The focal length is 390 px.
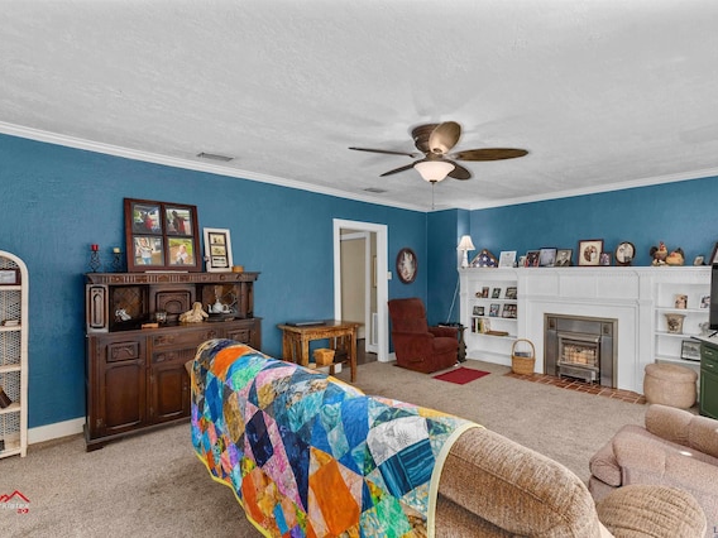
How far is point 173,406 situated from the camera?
11.3 ft

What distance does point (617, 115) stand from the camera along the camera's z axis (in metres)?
2.76

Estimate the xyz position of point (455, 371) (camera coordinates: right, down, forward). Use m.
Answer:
(1.36, 1.44, 5.45)

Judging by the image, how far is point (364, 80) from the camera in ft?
7.43

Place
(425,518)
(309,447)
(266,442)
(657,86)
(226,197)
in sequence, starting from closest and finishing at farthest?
(425,518) → (309,447) → (266,442) → (657,86) → (226,197)

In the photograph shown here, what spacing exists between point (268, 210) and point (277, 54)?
2722 millimetres

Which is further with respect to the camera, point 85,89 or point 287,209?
point 287,209

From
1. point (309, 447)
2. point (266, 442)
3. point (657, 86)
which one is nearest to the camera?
point (309, 447)

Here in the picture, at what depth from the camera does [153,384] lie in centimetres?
334

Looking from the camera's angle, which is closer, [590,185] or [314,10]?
[314,10]

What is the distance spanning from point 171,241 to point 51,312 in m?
1.10

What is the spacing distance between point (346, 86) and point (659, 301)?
4449mm

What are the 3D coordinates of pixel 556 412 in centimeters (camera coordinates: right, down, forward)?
(197, 143, 386)

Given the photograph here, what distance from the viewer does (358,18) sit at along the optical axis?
1.72m

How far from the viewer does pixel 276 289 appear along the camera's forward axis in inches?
186

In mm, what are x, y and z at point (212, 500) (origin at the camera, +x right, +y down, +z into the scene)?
(-889, 1415, 2411)

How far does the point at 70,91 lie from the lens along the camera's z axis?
2.47 m

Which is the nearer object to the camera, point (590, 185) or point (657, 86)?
point (657, 86)

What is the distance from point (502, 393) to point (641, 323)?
1.85 metres

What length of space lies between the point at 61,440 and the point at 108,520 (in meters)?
1.48

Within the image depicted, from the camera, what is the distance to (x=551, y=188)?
5210 mm

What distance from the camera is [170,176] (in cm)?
391

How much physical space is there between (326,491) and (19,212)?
337cm
